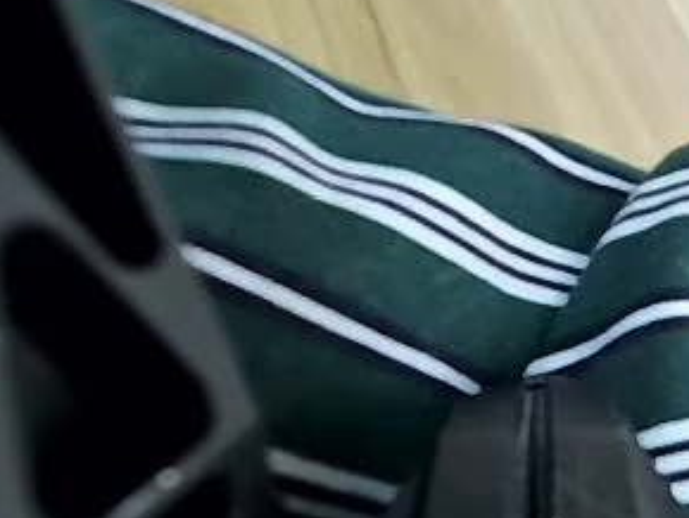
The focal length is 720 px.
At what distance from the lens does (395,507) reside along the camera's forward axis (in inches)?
2.62

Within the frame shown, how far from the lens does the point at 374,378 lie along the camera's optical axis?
9.9 cm

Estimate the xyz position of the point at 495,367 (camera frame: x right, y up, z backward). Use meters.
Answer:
(0.022, -0.016, -0.102)

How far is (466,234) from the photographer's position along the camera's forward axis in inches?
4.54

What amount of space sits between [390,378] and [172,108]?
5.9cm

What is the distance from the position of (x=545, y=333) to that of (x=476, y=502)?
0.049m

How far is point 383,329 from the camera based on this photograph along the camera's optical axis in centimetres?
10.3

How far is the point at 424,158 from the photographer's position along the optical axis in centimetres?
12.5

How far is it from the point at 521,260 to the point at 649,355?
27 millimetres

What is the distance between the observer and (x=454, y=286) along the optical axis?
0.109 m

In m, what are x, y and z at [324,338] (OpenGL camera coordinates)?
(-0.003, -0.011, -0.101)

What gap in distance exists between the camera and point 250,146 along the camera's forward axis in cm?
11.9

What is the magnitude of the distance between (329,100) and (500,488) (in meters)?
0.085

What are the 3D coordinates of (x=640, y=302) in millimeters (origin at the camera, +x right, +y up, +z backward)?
(43, -6, -101)

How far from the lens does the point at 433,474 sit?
0.222ft

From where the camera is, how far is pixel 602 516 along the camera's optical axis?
0.058 m

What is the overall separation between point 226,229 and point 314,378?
2.6cm

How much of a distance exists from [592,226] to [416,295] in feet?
0.116
